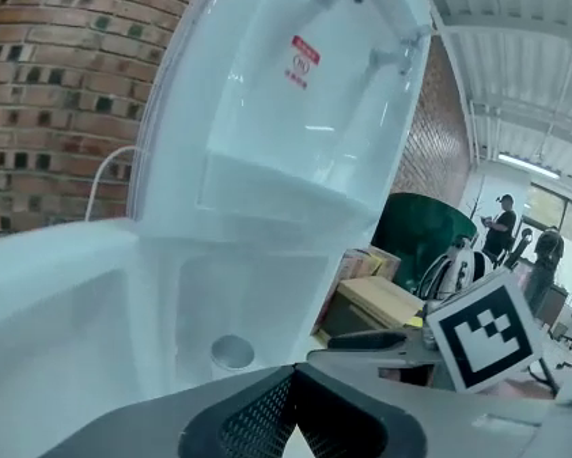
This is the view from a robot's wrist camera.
Euclidean distance point column 273, row 325 to point column 449, row 133 (centimeters) ... 285.2
Distance (point column 171, row 313, point column 106, row 307) (centimeters) ... 7.6
range to point column 360, row 243 (centimeters) ... 27.1
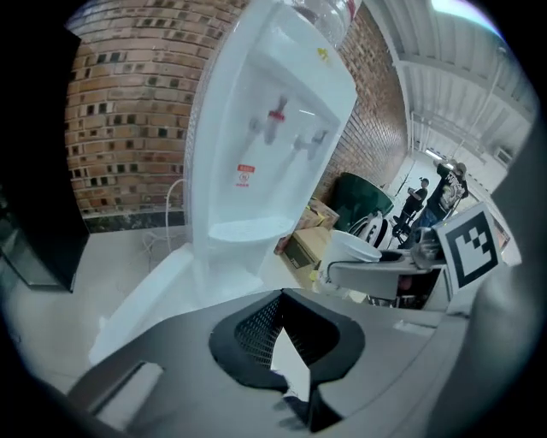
Euclidean distance point column 234, row 150 to point column 281, row 155 (centimeters) ... 9.6
Distance (point column 242, row 107, point column 249, row 109) (centimeters) ... 1.2
range to point column 242, row 107 (centimeters) ... 13.0
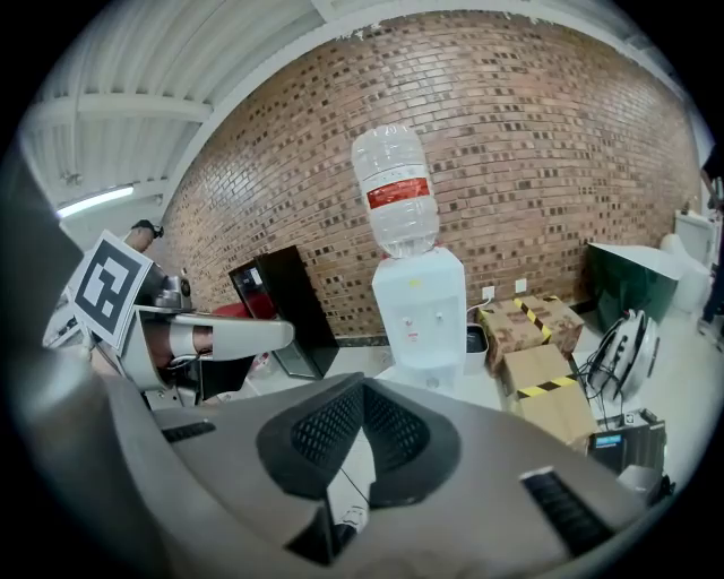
Euclidean distance point column 298, row 218 to point column 394, row 165 (centimeters) ... 92.2
Distance (point column 496, row 276, point column 448, row 266) (centimeters) ... 76.4
range to point column 448, row 266 (centimeters) ... 47.6
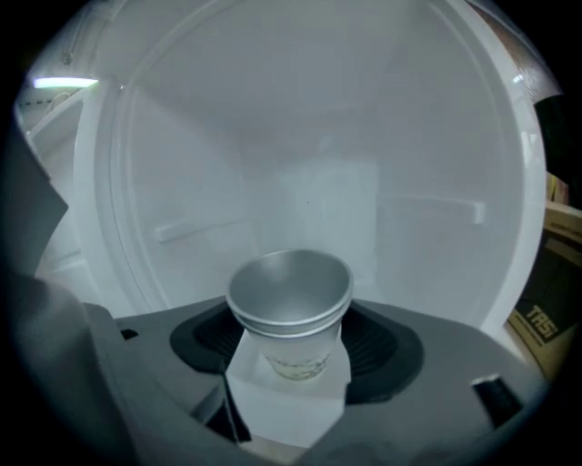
Euclidean distance point column 306, row 349 to point column 296, row 268 (centimeters) ... 5.3
Distance (point column 271, row 270, point column 322, row 275) (centimeters) ... 3.7
range to point column 313, row 291 (centimeters) ... 9.4
